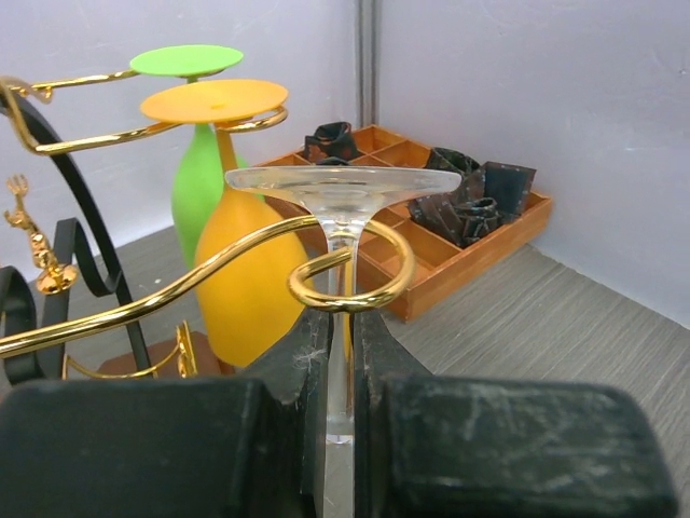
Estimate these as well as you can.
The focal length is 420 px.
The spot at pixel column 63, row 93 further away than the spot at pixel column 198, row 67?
yes
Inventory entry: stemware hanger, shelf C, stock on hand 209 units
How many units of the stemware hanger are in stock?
209 units
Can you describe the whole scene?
Black gripper fingers in the foreground are around the stem of a clear upside-down glass, next to a gold metal rack. Green and orange upside-down goblets hang from the rack on the left. Behind them, a wooden tray with compartments holds dark, crumpled pieces, and it sits on a grey wood-grain surface in front of pale walls.
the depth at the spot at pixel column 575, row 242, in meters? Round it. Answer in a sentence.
I'd say 0.55 metres.
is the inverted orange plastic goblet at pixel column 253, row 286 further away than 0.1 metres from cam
yes
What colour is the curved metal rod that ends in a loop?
Shiny gold
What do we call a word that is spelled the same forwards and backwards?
It is called a palindrome.
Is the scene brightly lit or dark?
The scene is brightly and fairly evenly lit.
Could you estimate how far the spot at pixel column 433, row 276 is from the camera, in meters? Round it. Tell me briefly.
0.43 metres.
